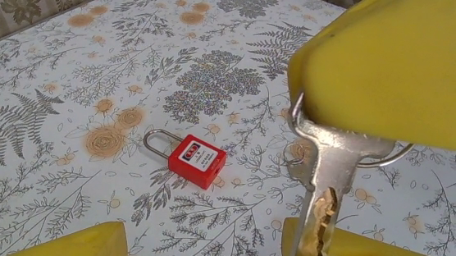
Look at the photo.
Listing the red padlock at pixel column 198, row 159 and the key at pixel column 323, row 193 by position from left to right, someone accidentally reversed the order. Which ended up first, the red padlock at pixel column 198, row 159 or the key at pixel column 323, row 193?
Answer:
The key.
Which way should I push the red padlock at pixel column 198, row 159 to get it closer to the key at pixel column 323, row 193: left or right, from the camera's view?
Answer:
Right.
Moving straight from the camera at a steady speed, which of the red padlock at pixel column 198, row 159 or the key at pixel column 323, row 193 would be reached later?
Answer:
The red padlock.
